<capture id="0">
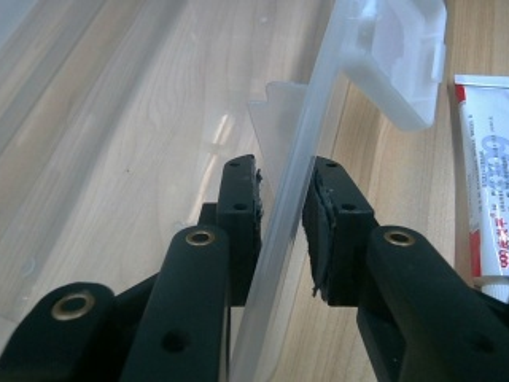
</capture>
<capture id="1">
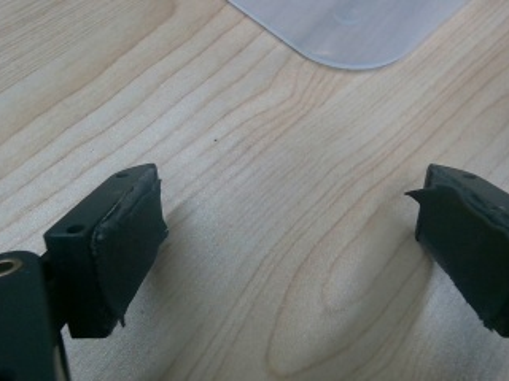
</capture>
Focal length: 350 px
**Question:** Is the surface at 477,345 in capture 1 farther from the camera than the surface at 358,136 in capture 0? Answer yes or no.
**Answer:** No

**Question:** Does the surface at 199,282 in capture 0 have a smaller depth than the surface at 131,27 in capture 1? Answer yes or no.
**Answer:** Yes

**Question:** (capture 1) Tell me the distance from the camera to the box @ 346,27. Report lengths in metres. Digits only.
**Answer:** 0.135

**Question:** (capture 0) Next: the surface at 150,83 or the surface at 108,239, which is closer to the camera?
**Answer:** surface at 108,239

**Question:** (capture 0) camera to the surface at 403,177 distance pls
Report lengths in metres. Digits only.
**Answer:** 0.180

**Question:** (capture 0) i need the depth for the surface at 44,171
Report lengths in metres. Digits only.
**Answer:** 0.221

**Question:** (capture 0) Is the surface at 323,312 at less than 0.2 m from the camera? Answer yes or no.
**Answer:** Yes

